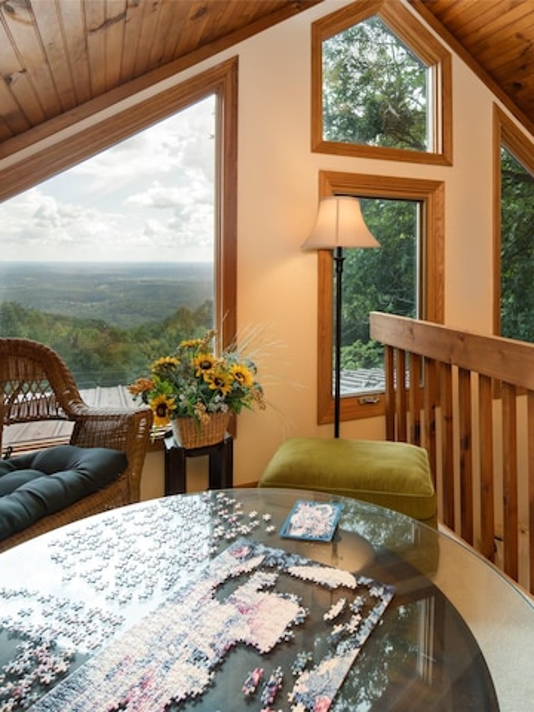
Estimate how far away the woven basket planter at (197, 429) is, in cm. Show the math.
Endpoints: (172, 432), (229, 424)
Physical span ≈ 24.6 cm
Span in the image = √((229 − 172)² + (432 − 424)²) = 58 px
Focal length ≈ 510 px
Distance from the camera = focal length × physical span / span in the image = 510 × 24.6 / 58 = 216.3 cm
